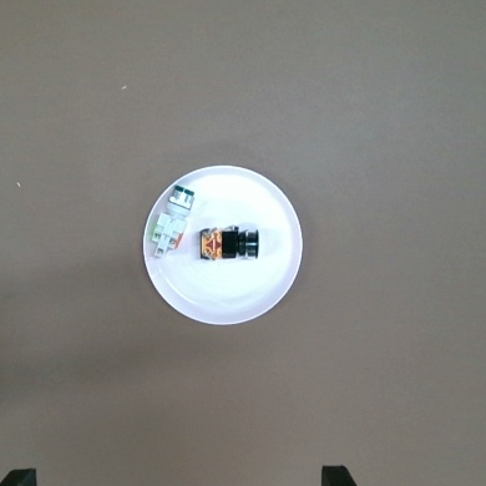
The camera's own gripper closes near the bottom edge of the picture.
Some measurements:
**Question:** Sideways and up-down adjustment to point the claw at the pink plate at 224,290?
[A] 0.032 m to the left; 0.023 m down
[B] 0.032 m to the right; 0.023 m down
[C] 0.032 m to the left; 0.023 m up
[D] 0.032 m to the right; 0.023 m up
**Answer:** D

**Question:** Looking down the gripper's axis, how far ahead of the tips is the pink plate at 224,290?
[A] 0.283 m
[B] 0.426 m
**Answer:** B

